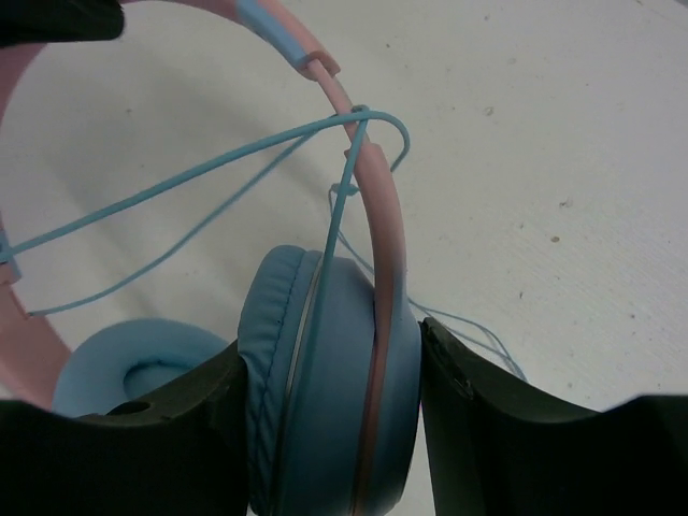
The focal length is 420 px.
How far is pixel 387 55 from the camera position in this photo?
13.18 inches

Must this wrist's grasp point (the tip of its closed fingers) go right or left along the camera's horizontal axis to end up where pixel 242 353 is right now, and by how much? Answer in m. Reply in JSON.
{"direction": "left", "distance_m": 0.023}

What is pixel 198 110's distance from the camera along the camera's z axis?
1.138 feet

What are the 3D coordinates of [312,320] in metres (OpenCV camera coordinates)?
(-0.008, 0.015, 0.106)

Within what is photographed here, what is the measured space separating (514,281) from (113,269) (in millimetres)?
303

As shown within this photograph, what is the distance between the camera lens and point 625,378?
270 mm

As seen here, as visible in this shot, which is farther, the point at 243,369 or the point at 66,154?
the point at 66,154

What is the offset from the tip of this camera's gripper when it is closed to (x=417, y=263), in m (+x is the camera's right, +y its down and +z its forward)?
(0.055, -0.023, 0.152)

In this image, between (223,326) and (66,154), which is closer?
(223,326)

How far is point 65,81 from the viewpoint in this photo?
0.37 m

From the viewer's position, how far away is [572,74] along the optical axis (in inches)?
12.29

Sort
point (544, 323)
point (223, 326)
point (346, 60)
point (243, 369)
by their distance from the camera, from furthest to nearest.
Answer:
point (346, 60)
point (223, 326)
point (544, 323)
point (243, 369)

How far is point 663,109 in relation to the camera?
0.979ft

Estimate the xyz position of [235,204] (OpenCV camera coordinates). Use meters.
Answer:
(-0.084, -0.045, 0.327)

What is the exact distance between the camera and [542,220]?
29.5 centimetres

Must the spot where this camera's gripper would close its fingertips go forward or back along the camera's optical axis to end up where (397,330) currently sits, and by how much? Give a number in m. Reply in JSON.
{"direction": "back", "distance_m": 0.036}

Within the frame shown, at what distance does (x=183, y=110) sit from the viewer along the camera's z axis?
0.35m

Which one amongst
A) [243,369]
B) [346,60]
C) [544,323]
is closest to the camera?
[243,369]

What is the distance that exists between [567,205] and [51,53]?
17.95 inches

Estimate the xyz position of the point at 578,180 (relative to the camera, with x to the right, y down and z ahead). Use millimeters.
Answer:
(170, -60, 297)

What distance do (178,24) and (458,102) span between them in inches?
9.95

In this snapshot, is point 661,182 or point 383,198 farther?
point 661,182

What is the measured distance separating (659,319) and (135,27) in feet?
1.56

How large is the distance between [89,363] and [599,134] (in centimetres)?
34.2

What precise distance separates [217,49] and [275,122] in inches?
3.50

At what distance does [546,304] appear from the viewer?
0.934ft

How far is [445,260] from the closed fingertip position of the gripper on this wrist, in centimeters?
17.0
